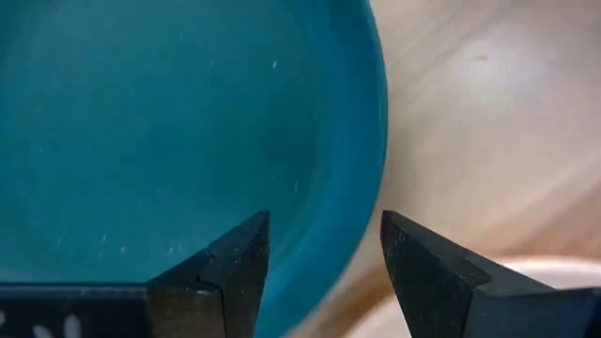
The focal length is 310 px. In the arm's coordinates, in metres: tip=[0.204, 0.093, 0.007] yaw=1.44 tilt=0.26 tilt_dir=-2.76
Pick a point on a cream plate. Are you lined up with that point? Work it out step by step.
Cream plate: at (563, 272)
Spot straight below the gripper: (332, 211)
Error right in the image ≈ 0.086 m
Error up in the image ≈ -0.019 m
Image right, in the arm's axes = (cos(yaw), sin(yaw)) = (cos(1.44), sin(1.44)) = (0.130, 0.991)
Image up, in the arm's axes = (-sin(yaw), cos(yaw)) = (-0.991, 0.130)
Move = error right · image right + error up · image up = 0.086 · (0.130, 0.991) + (-0.019) · (-0.991, 0.130) = (0.030, 0.083) m
Goal = tip + move = (0.204, 0.093) + (0.030, 0.083) = (0.234, 0.176) m
Distance to move = √(0.030² + 0.083²) = 0.088 m
Lined up (within 0.02 m)? 0.088 ≥ 0.02, so no
